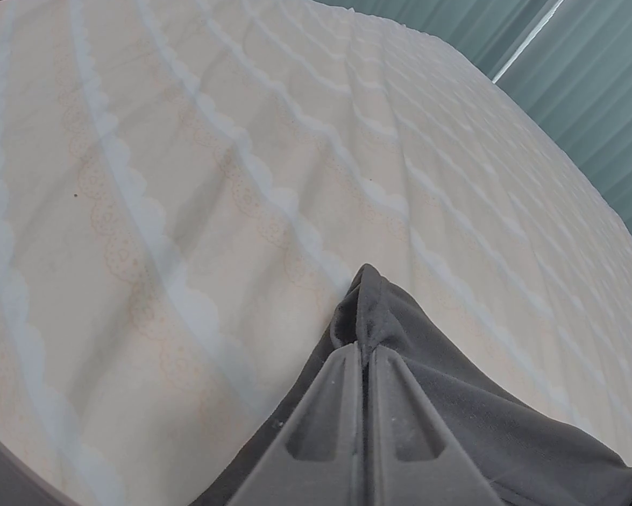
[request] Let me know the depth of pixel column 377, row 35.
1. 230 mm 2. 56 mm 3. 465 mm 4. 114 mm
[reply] 3
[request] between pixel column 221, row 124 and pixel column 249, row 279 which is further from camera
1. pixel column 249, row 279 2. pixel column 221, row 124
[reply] 2
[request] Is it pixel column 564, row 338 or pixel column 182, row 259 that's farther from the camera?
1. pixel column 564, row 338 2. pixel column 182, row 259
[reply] 1
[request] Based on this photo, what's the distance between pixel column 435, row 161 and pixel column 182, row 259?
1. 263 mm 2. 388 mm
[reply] 1
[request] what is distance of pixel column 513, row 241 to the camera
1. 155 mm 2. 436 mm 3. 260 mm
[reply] 3
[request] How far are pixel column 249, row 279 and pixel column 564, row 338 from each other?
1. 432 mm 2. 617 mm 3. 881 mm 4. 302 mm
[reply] 4
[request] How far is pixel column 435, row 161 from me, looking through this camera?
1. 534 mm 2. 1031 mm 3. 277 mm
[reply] 3
